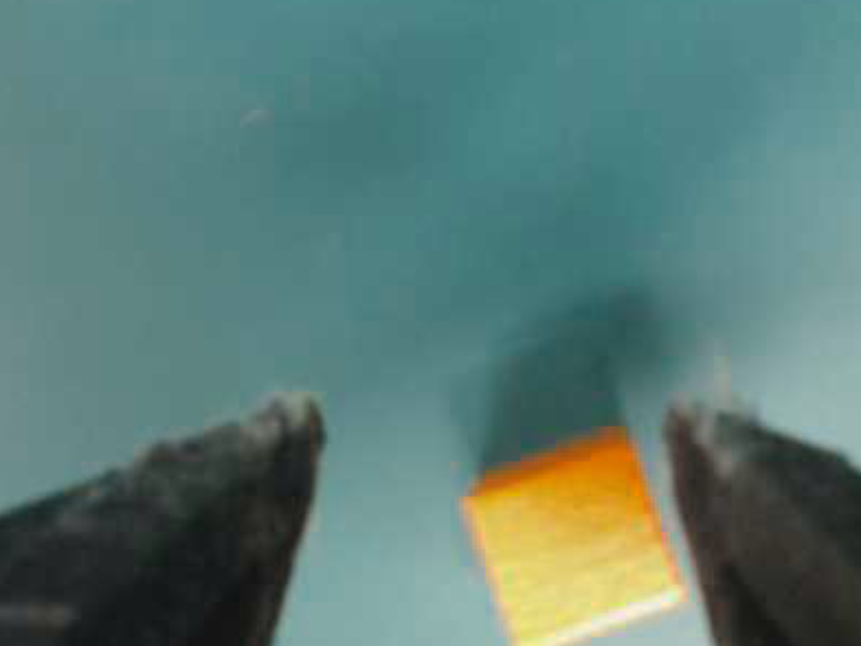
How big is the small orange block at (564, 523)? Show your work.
Physical size ≈ 2.7 cm
Edge pixels: (539, 456), (604, 631)
Size in the image = sqrt((604 - 539)^2 + (631 - 456)^2) = 187 px
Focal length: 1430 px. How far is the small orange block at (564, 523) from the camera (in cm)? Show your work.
Depth = focal length * physical size / size in the image = 1430 * 2.7 / 187 = 20.6 cm
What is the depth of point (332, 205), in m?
0.23
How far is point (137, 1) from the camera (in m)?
0.23
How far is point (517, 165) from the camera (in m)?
0.23
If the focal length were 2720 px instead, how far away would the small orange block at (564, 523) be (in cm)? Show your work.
Depth = focal length * physical size / size in the image = 2720 * 2.7 / 187 = 39.3 cm
